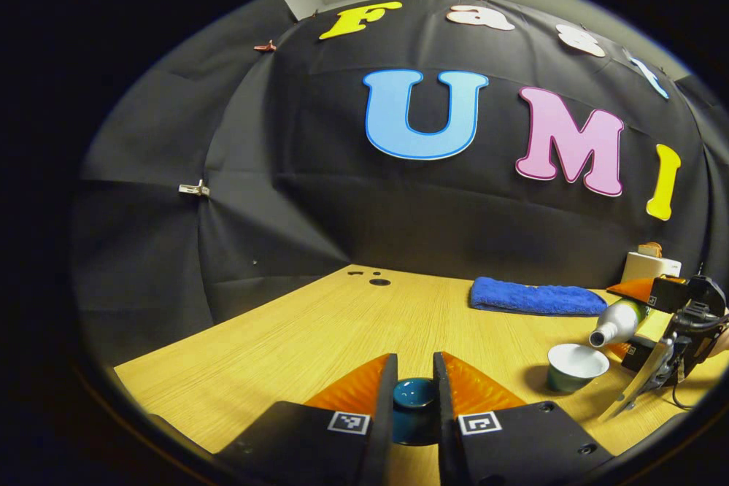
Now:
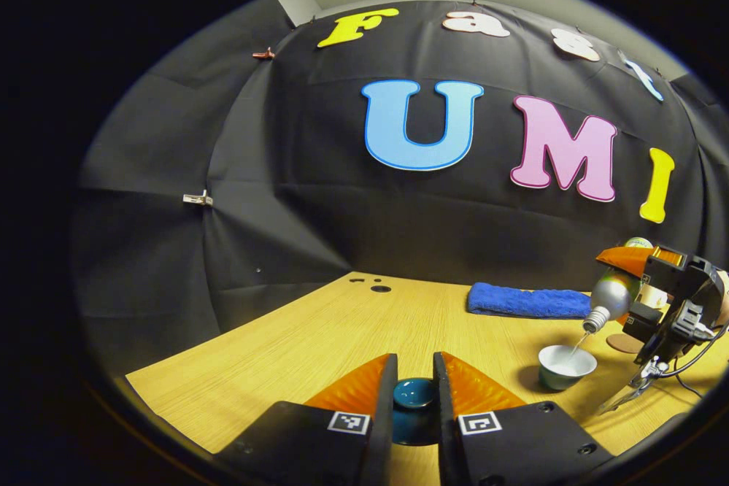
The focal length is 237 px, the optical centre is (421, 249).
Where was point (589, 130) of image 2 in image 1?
[596, 124]
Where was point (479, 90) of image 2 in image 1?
[484, 81]
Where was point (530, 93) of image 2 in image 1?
[535, 84]
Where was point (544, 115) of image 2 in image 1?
[550, 107]
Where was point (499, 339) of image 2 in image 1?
[503, 336]
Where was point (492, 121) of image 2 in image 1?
[497, 112]
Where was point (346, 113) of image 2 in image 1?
[347, 102]
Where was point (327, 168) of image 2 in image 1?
[326, 158]
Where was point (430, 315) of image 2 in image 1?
[431, 310]
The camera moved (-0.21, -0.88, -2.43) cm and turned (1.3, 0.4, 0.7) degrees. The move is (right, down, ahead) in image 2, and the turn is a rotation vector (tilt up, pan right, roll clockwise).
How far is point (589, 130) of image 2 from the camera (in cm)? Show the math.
In image 1: (596, 124)
Lens distortion: too large to triangulate
Depth ≈ 51.0 cm
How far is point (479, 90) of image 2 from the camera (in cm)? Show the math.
In image 1: (484, 81)
Lens distortion: too large to triangulate
Depth ≈ 52.3 cm
